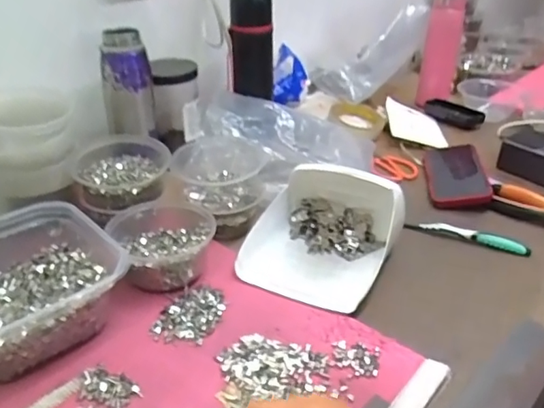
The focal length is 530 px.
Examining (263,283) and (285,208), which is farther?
(285,208)

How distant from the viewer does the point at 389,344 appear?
19.62 inches

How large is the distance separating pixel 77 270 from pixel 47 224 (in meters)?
0.080

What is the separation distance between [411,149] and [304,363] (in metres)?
0.504

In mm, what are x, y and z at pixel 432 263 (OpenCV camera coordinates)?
(187, 70, 621)

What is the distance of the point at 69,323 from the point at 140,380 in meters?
0.081

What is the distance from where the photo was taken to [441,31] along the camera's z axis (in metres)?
1.107

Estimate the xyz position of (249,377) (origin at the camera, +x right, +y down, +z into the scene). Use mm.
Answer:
(-20, 151, 463)

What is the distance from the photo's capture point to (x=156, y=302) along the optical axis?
550mm

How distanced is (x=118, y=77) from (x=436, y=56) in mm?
789

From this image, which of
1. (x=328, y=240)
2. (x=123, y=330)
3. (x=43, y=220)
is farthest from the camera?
(x=328, y=240)

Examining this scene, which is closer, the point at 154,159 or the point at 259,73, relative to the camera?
the point at 154,159

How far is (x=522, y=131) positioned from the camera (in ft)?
2.787

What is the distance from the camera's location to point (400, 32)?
1.089 m

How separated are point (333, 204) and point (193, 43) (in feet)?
1.168

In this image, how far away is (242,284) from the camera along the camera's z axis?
57.5cm

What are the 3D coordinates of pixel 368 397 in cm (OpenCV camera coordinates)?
(8.2, 16.4, 45.0)

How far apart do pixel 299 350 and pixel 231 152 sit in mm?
330

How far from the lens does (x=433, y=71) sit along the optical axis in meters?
1.263

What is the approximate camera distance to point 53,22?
69.9 centimetres

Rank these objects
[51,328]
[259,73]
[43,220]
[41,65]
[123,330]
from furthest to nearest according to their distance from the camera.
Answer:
[259,73], [41,65], [43,220], [123,330], [51,328]

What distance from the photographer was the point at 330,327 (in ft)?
1.710

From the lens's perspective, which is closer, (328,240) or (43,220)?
(43,220)
